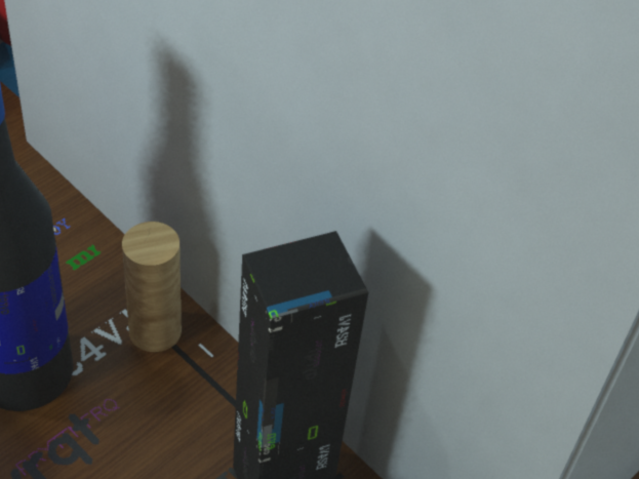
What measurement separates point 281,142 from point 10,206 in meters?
0.139

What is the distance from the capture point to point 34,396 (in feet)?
2.251

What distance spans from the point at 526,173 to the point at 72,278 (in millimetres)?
391

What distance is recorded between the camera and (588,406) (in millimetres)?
504

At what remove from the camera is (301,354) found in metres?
0.543

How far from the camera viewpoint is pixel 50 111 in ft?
2.552

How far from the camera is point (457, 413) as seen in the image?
585mm

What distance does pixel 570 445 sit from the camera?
52.7 centimetres

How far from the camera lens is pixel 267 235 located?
64.0cm

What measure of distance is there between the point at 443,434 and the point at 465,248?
13.5cm

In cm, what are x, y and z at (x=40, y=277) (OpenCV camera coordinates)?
(-14.8, 2.0, 61.7)

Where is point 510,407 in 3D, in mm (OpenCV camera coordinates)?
(88, 78, 548)

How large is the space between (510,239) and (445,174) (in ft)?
0.126

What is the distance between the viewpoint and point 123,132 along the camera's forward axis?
2.330ft

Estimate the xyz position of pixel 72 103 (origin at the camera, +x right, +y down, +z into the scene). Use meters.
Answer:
(-0.158, -0.087, 0.745)

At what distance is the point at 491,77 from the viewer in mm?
444

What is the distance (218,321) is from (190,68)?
0.644ft
